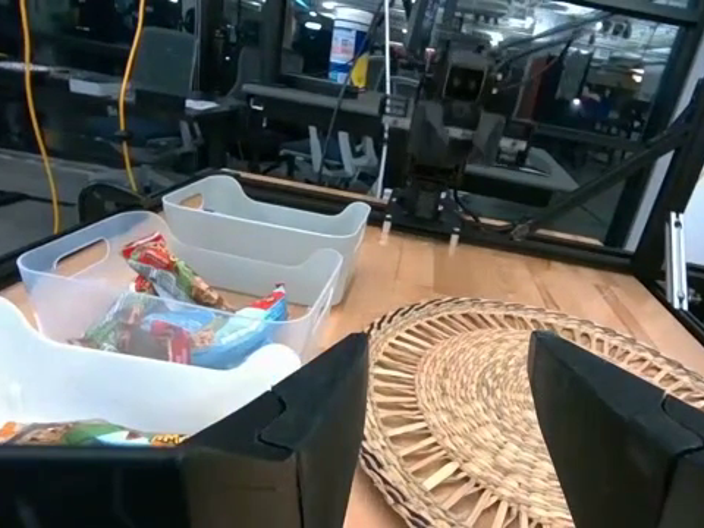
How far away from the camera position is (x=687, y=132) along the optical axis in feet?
2.049

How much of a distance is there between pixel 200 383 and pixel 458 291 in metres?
0.365

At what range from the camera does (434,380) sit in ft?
1.279

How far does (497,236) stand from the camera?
736 mm

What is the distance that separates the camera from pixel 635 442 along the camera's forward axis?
59mm

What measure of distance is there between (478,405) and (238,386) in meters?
0.191

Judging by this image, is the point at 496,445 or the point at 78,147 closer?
the point at 496,445

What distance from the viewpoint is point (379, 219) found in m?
0.748

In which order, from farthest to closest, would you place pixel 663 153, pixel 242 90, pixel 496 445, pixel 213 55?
1. pixel 213 55
2. pixel 242 90
3. pixel 663 153
4. pixel 496 445

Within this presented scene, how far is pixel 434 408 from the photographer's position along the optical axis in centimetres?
35.6

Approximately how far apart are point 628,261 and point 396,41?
62.3 centimetres

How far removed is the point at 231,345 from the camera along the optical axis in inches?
13.61

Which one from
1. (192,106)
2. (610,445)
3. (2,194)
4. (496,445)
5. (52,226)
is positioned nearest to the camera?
(610,445)

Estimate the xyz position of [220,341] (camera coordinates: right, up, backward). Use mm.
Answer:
(-92, -55, -345)

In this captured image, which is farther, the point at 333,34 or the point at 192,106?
the point at 192,106

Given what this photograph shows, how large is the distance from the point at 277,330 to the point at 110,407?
107 mm

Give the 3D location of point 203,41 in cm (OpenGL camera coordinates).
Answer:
(-99.0, 149.0, -328.5)

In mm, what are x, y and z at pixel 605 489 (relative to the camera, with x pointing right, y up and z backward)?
(38, -34, -68)

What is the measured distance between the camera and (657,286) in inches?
26.73

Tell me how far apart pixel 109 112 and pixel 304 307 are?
1904mm

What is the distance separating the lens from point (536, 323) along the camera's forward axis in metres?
0.516

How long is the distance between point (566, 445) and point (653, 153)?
71.1cm

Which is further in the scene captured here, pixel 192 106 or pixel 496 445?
pixel 192 106
